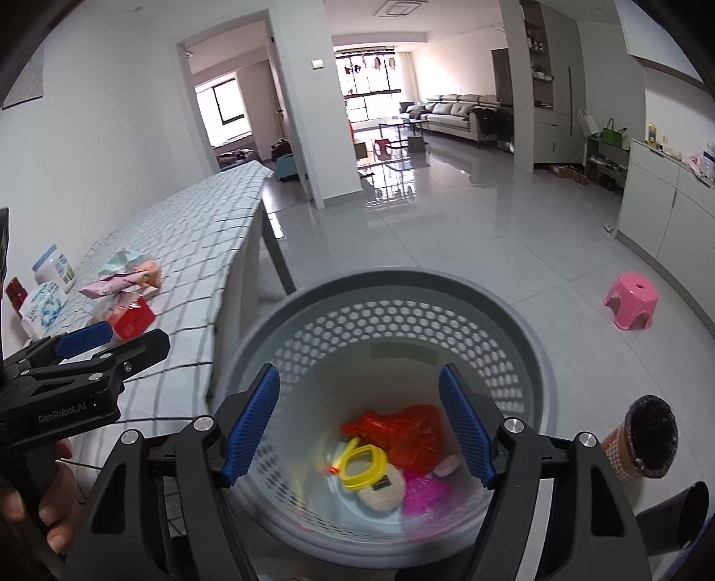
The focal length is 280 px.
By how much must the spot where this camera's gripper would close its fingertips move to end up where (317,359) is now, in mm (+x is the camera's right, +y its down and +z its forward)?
(-49, 27, 186)

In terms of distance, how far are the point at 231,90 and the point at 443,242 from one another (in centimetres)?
582.9

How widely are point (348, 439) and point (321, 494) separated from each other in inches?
4.09

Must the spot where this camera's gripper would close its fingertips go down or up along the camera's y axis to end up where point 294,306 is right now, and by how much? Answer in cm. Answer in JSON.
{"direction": "up", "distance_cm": 3.5}

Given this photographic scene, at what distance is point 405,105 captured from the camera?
5.226 m

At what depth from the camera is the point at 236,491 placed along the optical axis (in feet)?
0.425

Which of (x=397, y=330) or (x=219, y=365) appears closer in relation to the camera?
(x=219, y=365)

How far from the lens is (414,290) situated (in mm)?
283

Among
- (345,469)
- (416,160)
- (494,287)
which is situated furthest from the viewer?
(416,160)

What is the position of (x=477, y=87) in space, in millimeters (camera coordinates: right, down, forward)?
(2083, -3805, 3325)

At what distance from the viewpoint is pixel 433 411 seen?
350mm

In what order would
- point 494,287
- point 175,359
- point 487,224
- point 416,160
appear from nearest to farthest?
point 175,359
point 494,287
point 487,224
point 416,160

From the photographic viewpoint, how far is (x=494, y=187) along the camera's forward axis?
222.0 centimetres

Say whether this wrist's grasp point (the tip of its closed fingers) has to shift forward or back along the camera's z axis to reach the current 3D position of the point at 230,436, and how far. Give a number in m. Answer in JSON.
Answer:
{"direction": "back", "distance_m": 0.059}

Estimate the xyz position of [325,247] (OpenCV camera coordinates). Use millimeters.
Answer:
(-216, -380, 1789)

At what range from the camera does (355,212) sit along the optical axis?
2.140m

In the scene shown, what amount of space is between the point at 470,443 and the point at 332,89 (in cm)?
239.4

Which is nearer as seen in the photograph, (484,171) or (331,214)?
(331,214)

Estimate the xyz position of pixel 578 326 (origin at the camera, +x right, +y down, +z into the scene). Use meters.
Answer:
(1.022, 0.101, 0.971)

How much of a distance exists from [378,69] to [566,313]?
6.622m

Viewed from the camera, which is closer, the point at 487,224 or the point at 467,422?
the point at 467,422

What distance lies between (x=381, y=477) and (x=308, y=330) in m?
0.219

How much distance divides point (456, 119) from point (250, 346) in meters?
4.831

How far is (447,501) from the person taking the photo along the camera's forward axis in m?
0.279

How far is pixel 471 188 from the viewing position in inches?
88.37

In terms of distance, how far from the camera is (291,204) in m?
2.601

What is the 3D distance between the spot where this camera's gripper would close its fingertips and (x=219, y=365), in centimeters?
14.2
